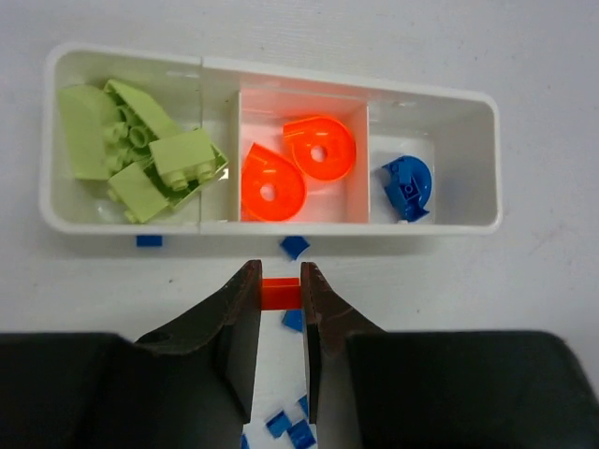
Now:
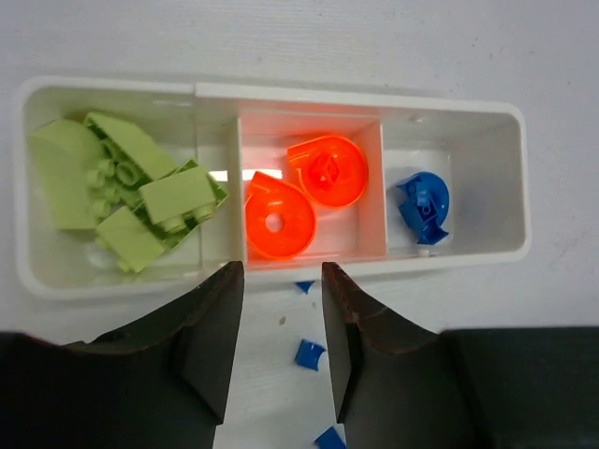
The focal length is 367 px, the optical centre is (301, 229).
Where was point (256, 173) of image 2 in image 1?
[254, 144]
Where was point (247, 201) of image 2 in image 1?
[244, 170]
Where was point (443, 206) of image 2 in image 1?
[425, 187]
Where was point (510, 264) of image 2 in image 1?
[489, 249]
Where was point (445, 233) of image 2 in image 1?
[426, 212]
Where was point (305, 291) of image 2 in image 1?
[294, 259]
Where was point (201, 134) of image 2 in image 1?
[206, 109]
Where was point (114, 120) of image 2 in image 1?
[130, 88]
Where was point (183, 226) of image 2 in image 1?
[186, 184]
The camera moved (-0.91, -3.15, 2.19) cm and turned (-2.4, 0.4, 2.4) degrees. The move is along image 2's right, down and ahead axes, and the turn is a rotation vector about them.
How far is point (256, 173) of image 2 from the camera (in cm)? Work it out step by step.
In image 1: (254, 144)
Lens distortion: small
Without the rotation = (254, 144) rotated by (2.4, -0.4, -2.4) degrees = (247, 130)
Disparity in y = 130 - 173 = -43 px
Pixels from centre = 130 - 229 = -99 px
Depth = (focal length * move down - pixels from centre * move ahead) / disparity = (367 * (-3.15) - (-99) * 2.19) / (-43) = (-1156.05 - (-216.81)) / (-43) = -939.24 / (-43) = 21.8 cm
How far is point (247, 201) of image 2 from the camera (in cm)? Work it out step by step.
In image 1: (244, 170)
Lens distortion: small
Without the rotation = (244, 170) rotated by (2.4, -0.4, -2.4) degrees = (238, 157)
Disparity in y = 157 - 201 = -44 px
Pixels from centre = 157 - 229 = -72 px
Depth = (focal length * move down - pixels from centre * move ahead) / disparity = (367 * (-3.15) - (-72) * 2.19) / (-44) = (-1156.05 - (-157.68)) / (-44) = -998.37 / (-44) = 22.7 cm
